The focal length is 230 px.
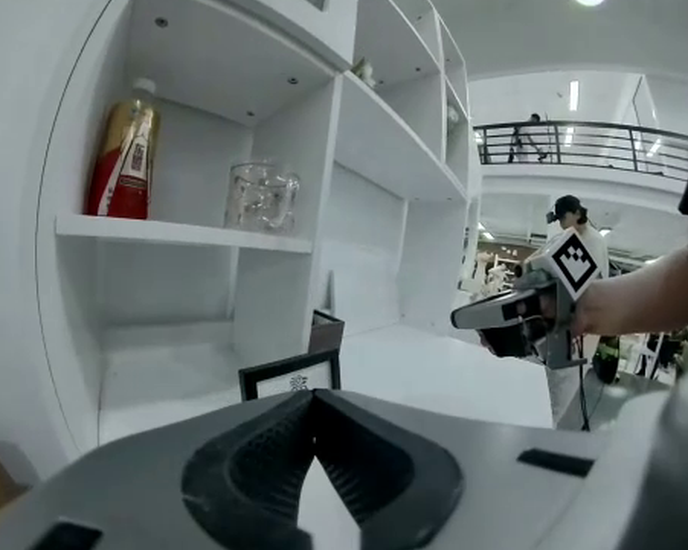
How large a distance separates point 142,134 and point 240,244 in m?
0.18

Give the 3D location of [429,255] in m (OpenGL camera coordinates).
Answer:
(0.335, 0.077, -0.892)

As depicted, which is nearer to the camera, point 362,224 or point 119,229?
point 119,229

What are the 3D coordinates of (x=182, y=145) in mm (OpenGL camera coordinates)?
(-276, 232, -310)

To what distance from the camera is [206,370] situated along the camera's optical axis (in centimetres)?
34.0

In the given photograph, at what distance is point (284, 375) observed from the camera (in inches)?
10.29

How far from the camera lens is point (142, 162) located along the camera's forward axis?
183 millimetres

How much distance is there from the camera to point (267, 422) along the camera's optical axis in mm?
74

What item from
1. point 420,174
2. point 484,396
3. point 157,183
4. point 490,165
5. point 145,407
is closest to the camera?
point 145,407

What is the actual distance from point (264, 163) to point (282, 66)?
14.8 centimetres

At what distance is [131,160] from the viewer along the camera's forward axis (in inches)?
6.76

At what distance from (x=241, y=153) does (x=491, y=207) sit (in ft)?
16.09

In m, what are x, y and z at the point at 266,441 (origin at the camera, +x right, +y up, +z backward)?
(-0.026, -0.059, -0.068)

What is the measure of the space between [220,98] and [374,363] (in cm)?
63.2

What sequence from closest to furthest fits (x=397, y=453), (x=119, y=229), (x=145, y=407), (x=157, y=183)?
(x=397, y=453)
(x=119, y=229)
(x=145, y=407)
(x=157, y=183)

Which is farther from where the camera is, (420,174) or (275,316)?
(420,174)

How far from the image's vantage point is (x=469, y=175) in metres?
0.78

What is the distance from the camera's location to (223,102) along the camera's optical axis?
30.1cm

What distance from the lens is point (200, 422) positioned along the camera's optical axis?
2.59 inches

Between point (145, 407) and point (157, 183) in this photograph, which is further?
point (157, 183)

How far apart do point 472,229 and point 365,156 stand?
1691 mm

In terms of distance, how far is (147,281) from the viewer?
1.031 ft

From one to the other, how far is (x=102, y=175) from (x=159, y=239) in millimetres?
129
